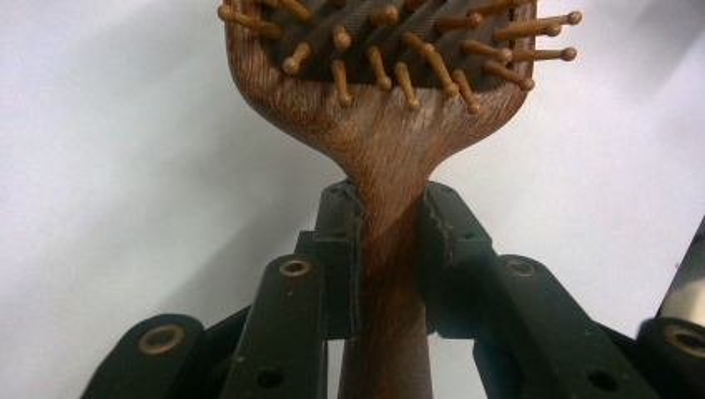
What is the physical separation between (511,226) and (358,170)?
0.12 meters

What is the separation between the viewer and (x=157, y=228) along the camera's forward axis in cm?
15.8

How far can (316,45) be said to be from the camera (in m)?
0.09

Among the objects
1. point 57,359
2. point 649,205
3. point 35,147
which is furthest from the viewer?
point 649,205

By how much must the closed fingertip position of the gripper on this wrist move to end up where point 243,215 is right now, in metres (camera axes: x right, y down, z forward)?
(-0.060, 0.000, 0.052)

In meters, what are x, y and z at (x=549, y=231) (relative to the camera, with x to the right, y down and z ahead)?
(0.103, 0.017, 0.188)

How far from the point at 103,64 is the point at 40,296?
0.11 meters

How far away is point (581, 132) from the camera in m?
0.21

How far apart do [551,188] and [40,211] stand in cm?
24.5

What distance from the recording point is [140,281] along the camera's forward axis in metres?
0.15

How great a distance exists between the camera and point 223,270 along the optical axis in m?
0.16

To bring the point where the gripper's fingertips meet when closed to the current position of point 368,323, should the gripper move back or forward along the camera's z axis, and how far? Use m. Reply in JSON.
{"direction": "back", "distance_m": 0.027}

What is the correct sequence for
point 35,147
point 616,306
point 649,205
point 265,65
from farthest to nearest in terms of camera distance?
point 649,205, point 616,306, point 35,147, point 265,65

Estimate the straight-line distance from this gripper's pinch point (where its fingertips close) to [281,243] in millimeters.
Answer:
67

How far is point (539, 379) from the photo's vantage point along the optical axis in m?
0.05

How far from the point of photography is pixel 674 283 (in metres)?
0.19

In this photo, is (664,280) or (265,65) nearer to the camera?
(265,65)

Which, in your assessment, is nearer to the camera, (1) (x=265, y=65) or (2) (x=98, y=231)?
(1) (x=265, y=65)

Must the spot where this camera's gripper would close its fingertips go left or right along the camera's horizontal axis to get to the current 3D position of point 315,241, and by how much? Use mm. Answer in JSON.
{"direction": "left", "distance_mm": 17}

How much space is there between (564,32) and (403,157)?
21.2 cm

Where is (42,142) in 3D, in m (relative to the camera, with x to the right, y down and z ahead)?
(-0.140, -0.026, 0.161)

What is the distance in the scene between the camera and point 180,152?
6.68 inches

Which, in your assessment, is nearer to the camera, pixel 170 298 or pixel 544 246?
pixel 170 298

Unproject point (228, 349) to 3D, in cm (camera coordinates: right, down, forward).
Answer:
(-2.2, 2.7, 6.5)

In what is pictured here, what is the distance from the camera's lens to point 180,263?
15.5 cm

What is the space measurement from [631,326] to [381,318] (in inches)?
6.52

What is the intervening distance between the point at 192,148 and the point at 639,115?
0.26m
